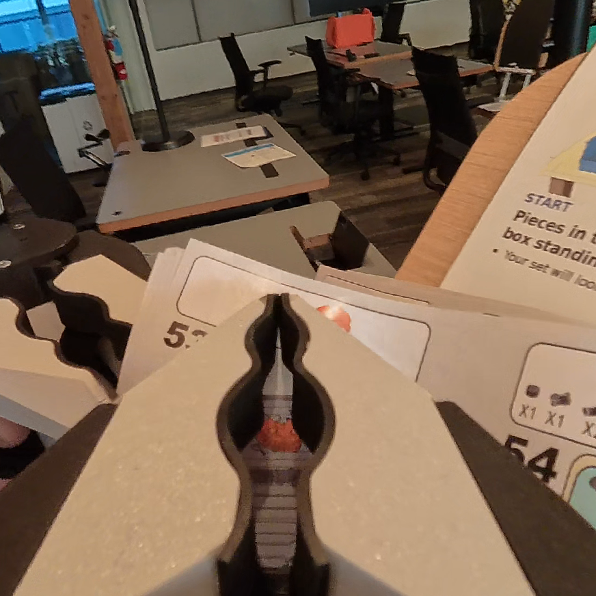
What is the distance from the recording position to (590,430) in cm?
13.2

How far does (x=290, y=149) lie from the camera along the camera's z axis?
2.200m

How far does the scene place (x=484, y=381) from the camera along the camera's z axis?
0.477 feet

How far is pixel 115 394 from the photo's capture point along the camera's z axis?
14.6 cm

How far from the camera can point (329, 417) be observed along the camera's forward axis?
0.092 m

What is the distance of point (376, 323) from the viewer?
0.499ft

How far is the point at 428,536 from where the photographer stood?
0.229 ft

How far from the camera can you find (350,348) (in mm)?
110
